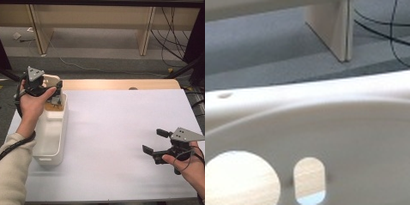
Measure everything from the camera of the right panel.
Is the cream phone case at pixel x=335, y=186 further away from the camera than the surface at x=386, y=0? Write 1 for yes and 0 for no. 0
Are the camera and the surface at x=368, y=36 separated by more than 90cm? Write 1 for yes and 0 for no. 1
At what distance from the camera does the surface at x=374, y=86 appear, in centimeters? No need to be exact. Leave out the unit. 8
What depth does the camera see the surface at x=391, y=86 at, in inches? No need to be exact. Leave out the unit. 3
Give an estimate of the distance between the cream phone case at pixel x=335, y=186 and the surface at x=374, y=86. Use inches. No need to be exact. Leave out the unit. 1
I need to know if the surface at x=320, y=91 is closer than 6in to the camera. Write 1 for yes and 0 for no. 1
